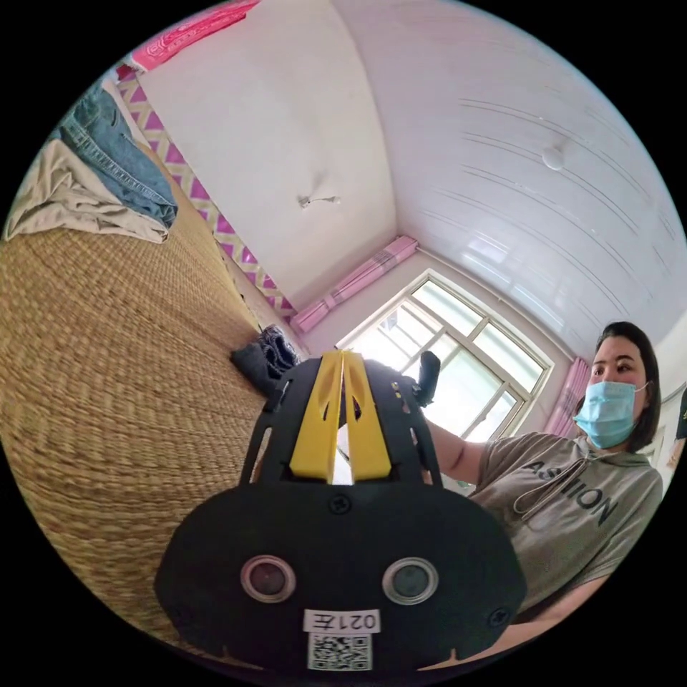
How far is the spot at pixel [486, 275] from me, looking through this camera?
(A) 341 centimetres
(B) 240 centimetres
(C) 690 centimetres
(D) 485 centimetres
B
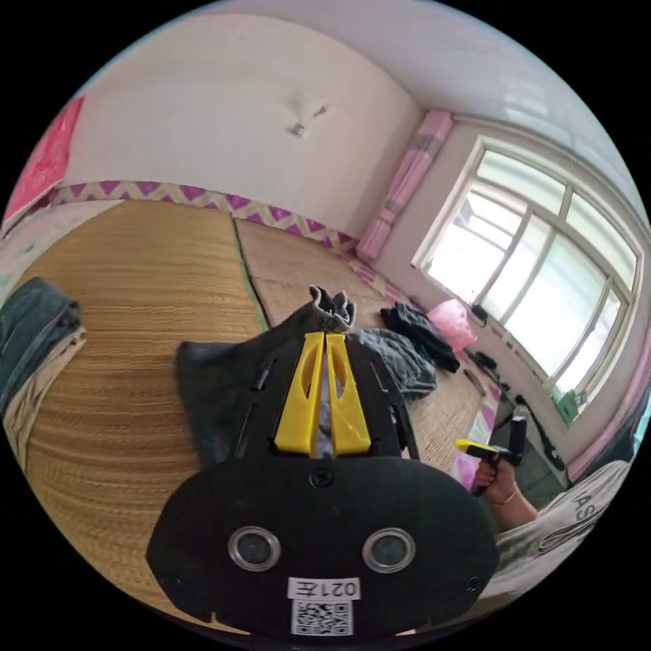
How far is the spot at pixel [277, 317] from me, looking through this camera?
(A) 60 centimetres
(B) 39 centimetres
A
